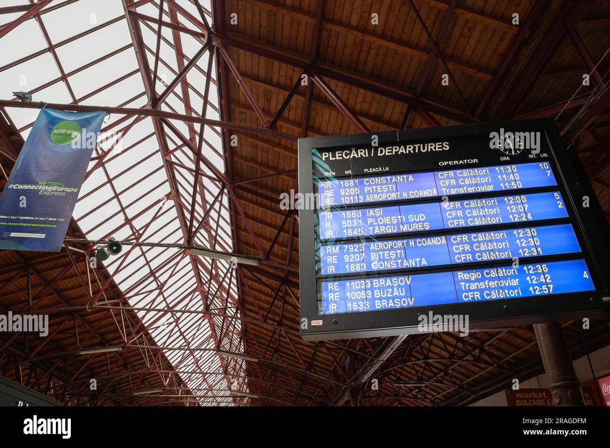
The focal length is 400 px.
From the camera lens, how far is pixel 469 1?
25.1ft

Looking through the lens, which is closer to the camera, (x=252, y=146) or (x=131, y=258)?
(x=252, y=146)

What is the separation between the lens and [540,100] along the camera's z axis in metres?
8.88

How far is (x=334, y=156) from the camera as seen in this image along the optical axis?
18.6 feet

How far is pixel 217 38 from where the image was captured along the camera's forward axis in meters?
9.91

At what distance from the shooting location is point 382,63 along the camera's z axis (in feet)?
30.3

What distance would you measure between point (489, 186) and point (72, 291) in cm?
2244

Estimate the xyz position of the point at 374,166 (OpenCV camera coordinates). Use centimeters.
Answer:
(97, -81, 555)

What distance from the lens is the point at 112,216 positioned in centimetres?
1766

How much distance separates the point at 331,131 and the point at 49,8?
26.7 feet

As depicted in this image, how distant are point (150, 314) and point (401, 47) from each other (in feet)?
78.0

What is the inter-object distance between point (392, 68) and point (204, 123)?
14.7ft

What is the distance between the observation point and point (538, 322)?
4.35 m

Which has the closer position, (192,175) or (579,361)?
(192,175)

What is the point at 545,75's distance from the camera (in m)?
8.27

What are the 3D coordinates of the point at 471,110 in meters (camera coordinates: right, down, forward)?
(3.66, -2.48, 8.73)

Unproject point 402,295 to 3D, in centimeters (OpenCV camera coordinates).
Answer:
(109, 80, 445)

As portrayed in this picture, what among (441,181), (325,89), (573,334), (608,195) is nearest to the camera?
(441,181)

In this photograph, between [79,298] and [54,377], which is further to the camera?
[54,377]

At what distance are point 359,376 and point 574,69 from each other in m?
18.5

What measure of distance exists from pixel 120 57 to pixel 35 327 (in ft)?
57.3

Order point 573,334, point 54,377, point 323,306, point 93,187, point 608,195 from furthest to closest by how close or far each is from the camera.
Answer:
1. point 54,377
2. point 573,334
3. point 93,187
4. point 608,195
5. point 323,306

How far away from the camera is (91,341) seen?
2733 cm
